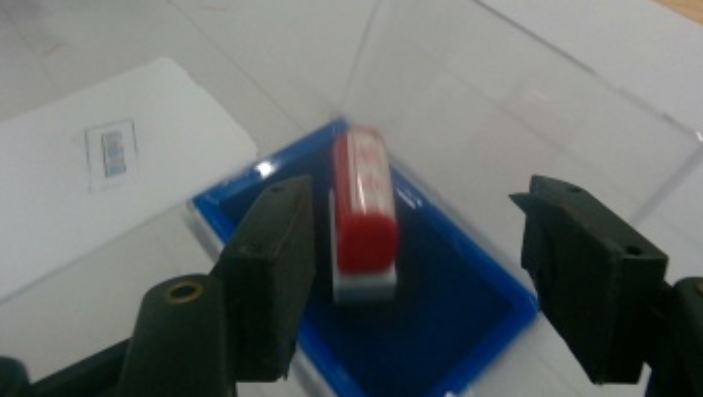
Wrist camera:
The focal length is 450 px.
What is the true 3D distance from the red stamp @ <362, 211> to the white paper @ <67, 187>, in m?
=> roughly 0.163 m
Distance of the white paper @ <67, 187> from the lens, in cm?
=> roughly 22.3 cm
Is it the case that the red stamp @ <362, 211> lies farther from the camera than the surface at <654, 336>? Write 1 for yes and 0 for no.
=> 1
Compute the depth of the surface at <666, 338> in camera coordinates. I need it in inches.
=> roughly 2.6 in
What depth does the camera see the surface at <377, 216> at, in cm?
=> roughly 14.0 cm
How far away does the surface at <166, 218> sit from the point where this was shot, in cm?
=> roughly 21.5 cm
